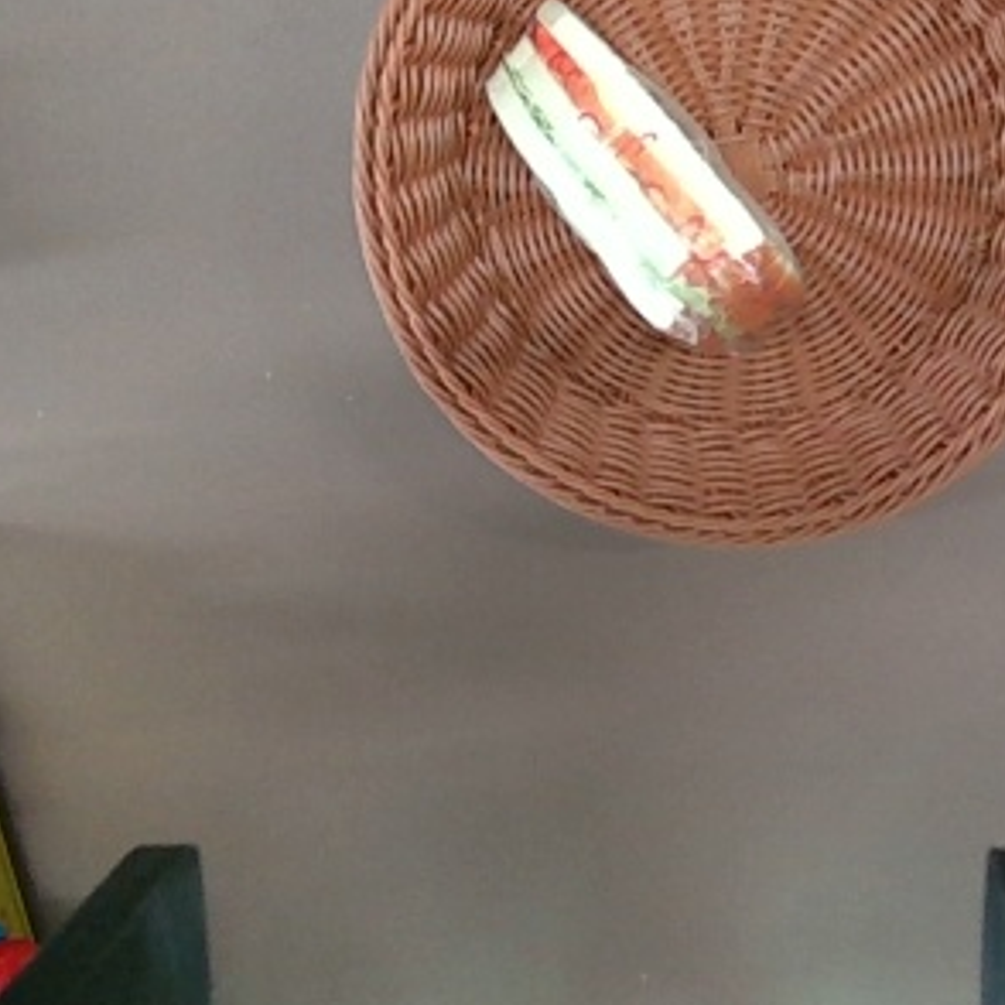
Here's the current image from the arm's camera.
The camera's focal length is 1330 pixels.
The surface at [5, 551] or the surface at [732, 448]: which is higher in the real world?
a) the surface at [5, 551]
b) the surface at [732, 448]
b

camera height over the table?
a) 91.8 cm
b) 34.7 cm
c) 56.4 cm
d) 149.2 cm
c

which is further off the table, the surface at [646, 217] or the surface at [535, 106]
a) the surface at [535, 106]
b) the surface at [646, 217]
b

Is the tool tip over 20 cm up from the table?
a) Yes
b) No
a

